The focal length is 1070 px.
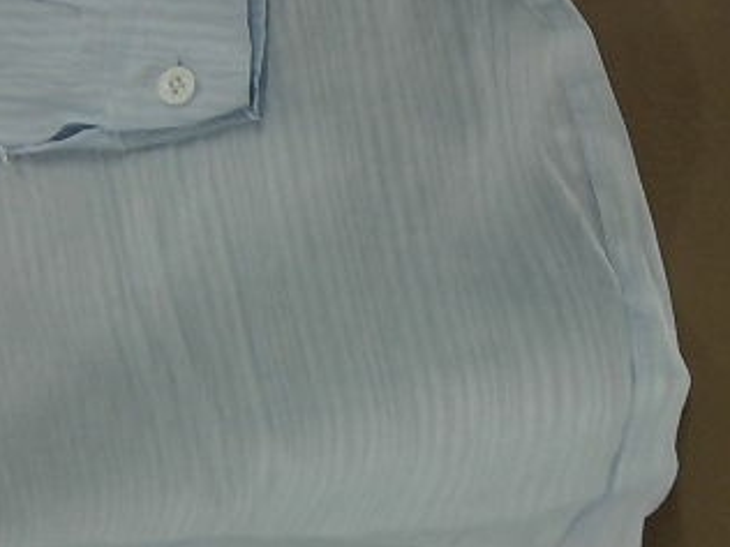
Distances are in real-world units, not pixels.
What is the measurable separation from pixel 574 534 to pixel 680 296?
2.83 inches

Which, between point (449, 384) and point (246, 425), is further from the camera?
point (246, 425)

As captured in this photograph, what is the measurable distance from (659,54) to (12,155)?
215mm

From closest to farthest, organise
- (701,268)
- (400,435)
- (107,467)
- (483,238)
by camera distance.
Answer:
(701,268) < (483,238) < (400,435) < (107,467)

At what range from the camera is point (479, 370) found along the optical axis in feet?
1.038

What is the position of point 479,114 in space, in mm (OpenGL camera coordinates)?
(33, 46, -303)

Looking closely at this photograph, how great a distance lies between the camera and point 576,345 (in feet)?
0.997

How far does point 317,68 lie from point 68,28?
0.286 feet

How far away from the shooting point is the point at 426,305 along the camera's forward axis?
0.319 metres

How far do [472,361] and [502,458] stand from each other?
0.099ft

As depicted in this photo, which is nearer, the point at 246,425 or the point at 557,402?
the point at 557,402

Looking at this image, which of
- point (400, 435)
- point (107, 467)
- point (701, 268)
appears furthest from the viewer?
point (107, 467)

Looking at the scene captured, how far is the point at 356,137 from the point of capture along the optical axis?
1.050 feet

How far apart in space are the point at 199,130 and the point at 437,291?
91 millimetres

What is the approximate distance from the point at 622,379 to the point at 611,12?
0.338 feet

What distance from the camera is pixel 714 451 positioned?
0.295m

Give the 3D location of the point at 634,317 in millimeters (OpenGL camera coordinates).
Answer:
(75, -12, -296)

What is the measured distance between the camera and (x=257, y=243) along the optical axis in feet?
1.106

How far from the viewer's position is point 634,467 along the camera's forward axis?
0.993 feet

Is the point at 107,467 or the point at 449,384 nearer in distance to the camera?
the point at 449,384

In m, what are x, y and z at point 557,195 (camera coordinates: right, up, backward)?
(0.054, 0.022, -0.296)

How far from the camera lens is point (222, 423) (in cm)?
35.0

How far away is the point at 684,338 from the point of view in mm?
293
